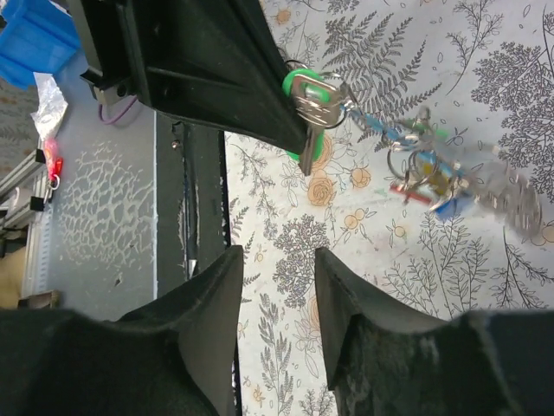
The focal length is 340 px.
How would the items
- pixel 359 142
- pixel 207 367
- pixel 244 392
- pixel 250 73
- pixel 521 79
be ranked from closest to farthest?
pixel 207 367, pixel 250 73, pixel 521 79, pixel 359 142, pixel 244 392

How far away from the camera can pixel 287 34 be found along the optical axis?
372 millimetres

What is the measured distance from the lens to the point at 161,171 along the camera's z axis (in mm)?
463

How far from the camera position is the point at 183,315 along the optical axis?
0.074 m

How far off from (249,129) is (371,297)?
10.6cm

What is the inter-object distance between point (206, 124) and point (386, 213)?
0.167m

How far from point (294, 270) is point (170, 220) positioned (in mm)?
197

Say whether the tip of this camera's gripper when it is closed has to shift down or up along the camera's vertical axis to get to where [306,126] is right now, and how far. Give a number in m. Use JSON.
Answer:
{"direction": "up", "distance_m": 0.058}

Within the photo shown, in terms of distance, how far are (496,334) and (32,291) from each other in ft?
2.671

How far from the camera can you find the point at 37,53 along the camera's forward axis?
0.721 meters

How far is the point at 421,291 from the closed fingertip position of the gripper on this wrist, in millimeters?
149

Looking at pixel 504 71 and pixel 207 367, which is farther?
pixel 504 71

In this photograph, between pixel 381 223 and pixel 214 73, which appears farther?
pixel 381 223

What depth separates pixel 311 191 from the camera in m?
0.319

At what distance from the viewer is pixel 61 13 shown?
687 mm

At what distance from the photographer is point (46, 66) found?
0.758 metres

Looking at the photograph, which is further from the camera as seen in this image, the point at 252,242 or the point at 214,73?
the point at 252,242

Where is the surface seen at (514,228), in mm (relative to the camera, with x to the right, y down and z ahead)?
(154, 11, 221)

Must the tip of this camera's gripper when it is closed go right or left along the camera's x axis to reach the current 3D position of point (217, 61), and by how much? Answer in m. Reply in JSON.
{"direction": "left", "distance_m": 0.026}

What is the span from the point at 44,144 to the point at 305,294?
27.46 inches

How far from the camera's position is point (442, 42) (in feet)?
0.884

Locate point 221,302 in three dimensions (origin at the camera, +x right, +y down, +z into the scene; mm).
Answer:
(-17, 25, 95)

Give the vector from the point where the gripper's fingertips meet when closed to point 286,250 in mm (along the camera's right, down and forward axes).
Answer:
(6, 19, 175)

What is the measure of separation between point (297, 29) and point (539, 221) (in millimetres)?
294

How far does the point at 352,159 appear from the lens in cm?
29.9

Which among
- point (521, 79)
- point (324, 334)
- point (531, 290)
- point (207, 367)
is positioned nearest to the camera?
point (207, 367)

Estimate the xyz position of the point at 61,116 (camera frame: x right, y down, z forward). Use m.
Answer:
(-0.457, -0.200, 0.702)
